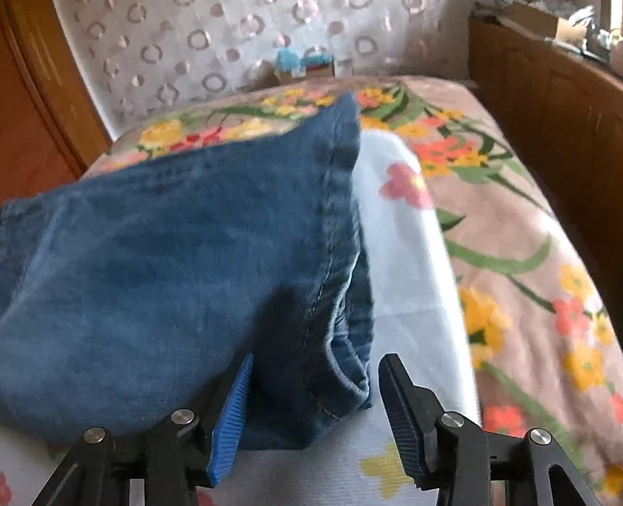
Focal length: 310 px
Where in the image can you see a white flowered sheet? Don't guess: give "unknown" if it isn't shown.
(405, 257)
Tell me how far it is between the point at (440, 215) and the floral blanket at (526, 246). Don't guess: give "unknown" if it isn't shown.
17.3 cm
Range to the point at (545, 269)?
41.7 cm
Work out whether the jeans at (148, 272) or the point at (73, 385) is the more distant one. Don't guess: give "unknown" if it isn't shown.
the jeans at (148, 272)
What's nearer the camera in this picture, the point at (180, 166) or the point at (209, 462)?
the point at (209, 462)
